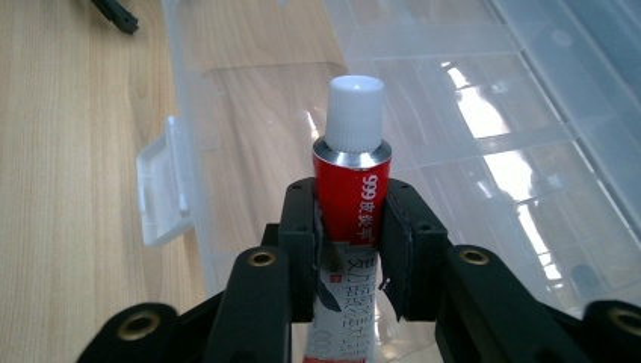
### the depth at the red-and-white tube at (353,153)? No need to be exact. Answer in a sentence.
Measured from the camera, the red-and-white tube at (353,153) is 9 centimeters away.

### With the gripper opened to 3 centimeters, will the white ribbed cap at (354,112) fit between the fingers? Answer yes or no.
Yes.

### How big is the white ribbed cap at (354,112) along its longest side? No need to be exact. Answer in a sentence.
The estimate for the length of the white ribbed cap at (354,112) is 2 centimeters.

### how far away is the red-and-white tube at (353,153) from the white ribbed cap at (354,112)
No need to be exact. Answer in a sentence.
Going straight from the white ribbed cap at (354,112) to the red-and-white tube at (353,153) covers 1 centimeter.

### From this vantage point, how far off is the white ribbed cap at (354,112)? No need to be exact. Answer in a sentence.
The estimated depth of the white ribbed cap at (354,112) from the camera is 8 centimeters.

